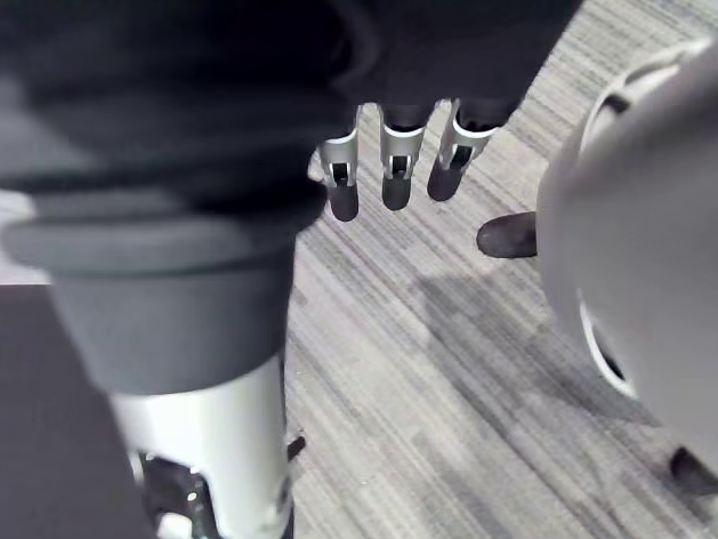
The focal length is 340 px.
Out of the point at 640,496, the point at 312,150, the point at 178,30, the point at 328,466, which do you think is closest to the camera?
the point at 178,30

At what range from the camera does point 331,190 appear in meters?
0.151

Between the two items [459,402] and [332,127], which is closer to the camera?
[332,127]

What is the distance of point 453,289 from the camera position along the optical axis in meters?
0.626

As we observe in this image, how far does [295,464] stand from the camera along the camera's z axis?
0.727 metres

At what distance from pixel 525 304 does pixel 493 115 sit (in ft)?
1.741

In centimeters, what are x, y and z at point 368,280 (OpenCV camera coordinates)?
(1.7, 2.2, 69.4)

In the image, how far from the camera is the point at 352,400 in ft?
2.242

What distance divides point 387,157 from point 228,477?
0.139 meters

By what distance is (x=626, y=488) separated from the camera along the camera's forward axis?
505 millimetres

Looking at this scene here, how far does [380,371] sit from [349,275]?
0.200 m

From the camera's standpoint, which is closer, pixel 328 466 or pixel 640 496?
pixel 640 496

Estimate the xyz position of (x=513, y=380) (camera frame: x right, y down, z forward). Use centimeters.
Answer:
(25.4, 18.4, 57.5)

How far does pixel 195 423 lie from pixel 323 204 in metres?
0.044

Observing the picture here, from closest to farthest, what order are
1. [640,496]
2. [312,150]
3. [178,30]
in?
[178,30] → [312,150] → [640,496]

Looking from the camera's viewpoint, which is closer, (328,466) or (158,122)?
(158,122)

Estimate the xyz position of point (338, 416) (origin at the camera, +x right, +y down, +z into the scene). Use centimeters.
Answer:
(-4.2, 29.7, 69.2)

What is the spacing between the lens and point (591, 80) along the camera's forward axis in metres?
0.575

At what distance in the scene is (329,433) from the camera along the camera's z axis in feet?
2.290

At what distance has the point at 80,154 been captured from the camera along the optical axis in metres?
0.041

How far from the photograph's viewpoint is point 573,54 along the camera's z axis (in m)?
0.591
